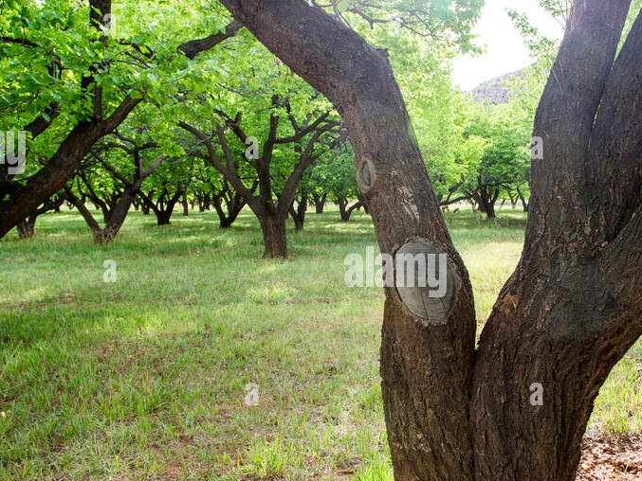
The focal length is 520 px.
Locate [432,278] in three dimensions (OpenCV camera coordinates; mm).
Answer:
(539, 187, 2385)

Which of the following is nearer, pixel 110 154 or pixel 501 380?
pixel 501 380

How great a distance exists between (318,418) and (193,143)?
52.1 ft

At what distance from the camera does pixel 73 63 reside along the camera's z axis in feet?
20.0

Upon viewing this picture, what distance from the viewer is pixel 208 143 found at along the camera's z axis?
664 inches

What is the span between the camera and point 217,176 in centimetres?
3022

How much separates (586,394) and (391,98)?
1742 millimetres

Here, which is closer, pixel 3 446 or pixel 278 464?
pixel 278 464

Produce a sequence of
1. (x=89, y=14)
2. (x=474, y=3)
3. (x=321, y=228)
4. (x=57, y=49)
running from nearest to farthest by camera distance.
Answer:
(x=57, y=49)
(x=89, y=14)
(x=474, y=3)
(x=321, y=228)

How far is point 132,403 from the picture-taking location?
5.56m

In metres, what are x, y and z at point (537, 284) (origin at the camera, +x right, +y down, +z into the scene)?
(1.04, 0.21, 2.34)

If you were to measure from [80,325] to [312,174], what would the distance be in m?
21.6

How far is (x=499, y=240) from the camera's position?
78.1 ft

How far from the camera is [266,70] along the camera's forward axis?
50.5 feet

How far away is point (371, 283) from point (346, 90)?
34.9 feet

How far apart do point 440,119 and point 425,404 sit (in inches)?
896

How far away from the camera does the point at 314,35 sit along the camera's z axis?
8.97 ft

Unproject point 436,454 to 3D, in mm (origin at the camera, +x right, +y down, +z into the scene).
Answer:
(596, 1099, 2459)

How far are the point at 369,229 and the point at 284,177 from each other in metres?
5.92

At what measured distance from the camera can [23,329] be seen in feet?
29.2

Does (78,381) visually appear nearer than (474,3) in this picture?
Yes

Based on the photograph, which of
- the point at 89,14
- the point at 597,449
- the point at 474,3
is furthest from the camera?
the point at 474,3

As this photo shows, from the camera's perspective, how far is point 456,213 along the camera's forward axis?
46362 millimetres
